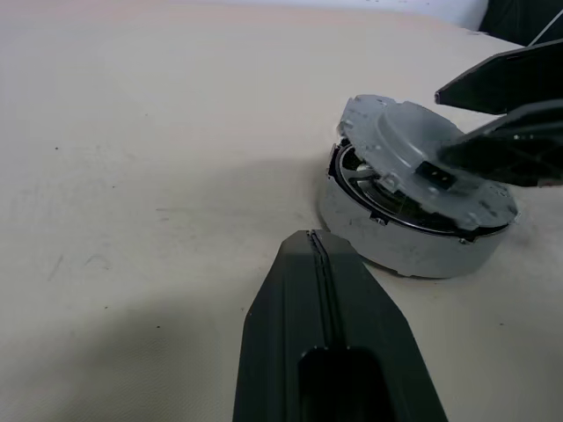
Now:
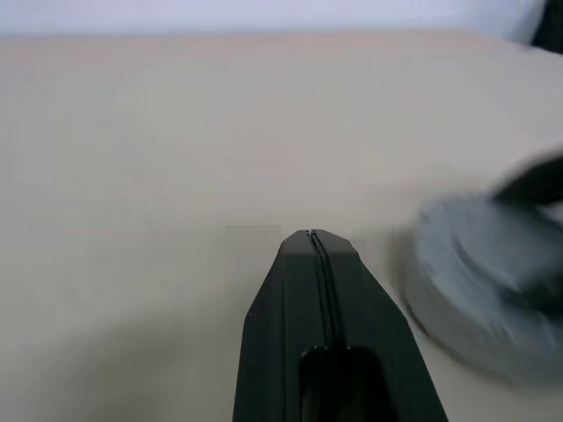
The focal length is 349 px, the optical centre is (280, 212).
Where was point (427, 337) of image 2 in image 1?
hidden
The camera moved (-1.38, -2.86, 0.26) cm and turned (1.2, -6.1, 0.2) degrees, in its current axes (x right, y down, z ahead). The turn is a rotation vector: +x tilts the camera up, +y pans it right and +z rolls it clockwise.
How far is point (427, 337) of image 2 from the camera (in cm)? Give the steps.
Same point in image 1: hidden, so can't triangulate
Depth: about 14.2 cm
